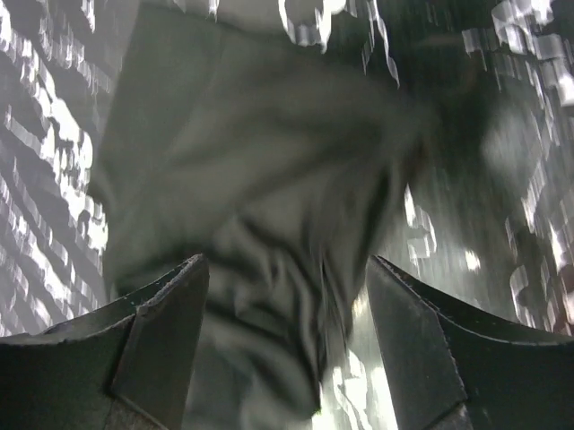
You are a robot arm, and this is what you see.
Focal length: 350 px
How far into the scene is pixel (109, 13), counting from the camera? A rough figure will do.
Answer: ~0.22 m.
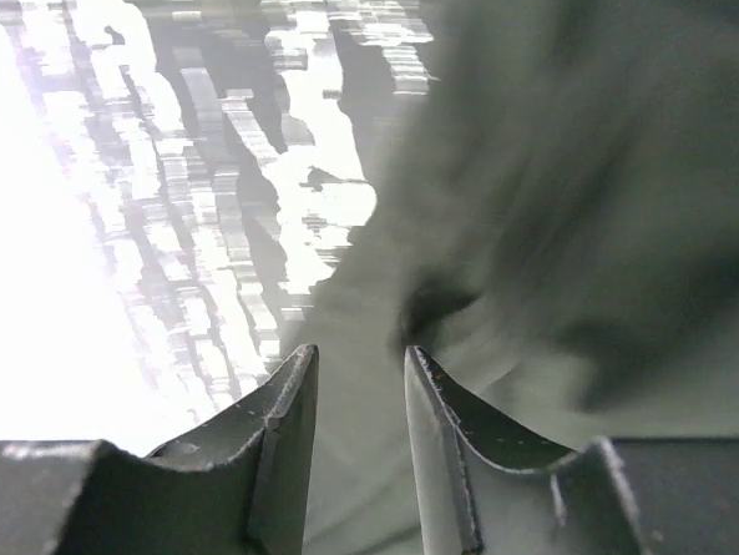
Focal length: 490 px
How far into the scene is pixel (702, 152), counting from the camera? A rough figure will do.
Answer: ~0.12 m.
